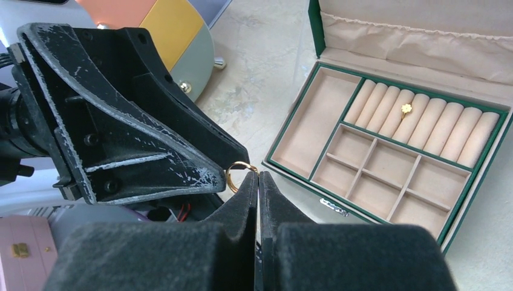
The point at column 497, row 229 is 0.0 cm above the tabletop.
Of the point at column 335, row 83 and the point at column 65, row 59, the point at column 335, row 83 is lower.
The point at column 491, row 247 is 0.0 cm above the tabletop.
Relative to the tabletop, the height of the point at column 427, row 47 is 9.2 cm.
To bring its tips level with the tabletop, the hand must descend 24.2 cm.
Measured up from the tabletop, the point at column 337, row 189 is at 4.5 cm.
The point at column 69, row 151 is 29.9 cm above the tabletop.
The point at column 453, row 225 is 6.2 cm above the tabletop.
